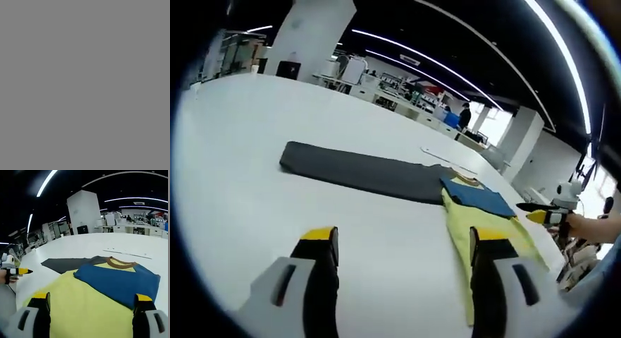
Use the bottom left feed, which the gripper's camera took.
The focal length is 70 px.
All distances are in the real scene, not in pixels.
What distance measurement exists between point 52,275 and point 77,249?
0.29m

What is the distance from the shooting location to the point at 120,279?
19.8 centimetres

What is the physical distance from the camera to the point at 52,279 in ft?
0.93

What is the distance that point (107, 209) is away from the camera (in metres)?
5.09

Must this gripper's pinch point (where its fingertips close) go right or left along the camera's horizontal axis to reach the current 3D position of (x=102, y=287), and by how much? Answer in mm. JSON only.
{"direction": "right", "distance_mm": 29}

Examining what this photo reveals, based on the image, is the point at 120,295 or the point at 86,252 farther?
the point at 86,252

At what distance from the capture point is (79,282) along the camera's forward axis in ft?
0.77

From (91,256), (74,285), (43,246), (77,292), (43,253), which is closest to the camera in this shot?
(77,292)

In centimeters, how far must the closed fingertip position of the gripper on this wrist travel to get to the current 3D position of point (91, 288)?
8.5

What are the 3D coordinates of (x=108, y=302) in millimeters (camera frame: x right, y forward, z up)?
(57, 143, -116)

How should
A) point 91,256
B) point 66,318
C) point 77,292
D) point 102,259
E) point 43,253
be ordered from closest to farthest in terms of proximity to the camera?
point 66,318 < point 77,292 < point 102,259 < point 91,256 < point 43,253

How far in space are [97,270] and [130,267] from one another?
0.13 meters

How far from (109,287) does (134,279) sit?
84 mm

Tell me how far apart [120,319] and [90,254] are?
1.192 ft

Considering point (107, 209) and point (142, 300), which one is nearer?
point (142, 300)

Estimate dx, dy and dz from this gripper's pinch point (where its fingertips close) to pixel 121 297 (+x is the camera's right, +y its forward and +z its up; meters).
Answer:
(0.066, 0.018, -0.041)

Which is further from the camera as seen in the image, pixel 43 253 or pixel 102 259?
pixel 43 253

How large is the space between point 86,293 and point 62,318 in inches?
3.89

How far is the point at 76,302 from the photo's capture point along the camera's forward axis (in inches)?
6.42

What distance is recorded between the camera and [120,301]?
0.432 feet

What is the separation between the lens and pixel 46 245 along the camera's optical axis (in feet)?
3.93

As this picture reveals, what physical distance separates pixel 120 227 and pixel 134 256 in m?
2.00

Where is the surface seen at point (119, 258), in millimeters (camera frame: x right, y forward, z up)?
(169, 324, -17)

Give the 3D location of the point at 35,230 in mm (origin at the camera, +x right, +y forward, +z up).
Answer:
(-3884, 4726, 1928)

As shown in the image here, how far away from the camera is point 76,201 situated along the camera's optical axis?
8.359ft

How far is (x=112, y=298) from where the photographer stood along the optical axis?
14.7cm

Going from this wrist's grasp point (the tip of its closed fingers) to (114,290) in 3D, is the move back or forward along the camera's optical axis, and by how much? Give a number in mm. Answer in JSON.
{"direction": "forward", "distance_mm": 47}
